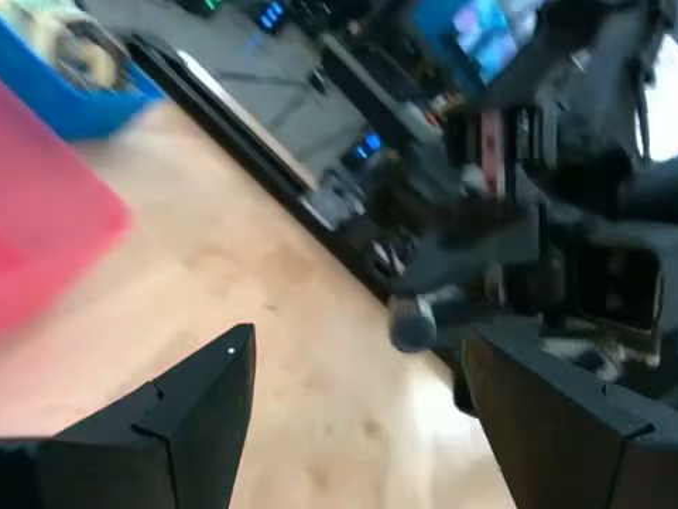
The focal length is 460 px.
**Range to the spot at (263,225)?
[A] 0.346 meters
[B] 0.491 meters**
B

**Range to the spot at (414,455)?
[A] 0.042 meters
[B] 0.089 meters
[C] 0.392 meters
[D] 0.187 meters**
C

**Range to the spot at (407,447)?
[A] 0.394 meters
[B] 0.196 meters
[C] 0.098 meters**
A

**Range to the spot at (243,118)?
[A] 0.306 meters
[B] 0.668 meters
[C] 1.456 meters
[D] 3.175 meters**
B

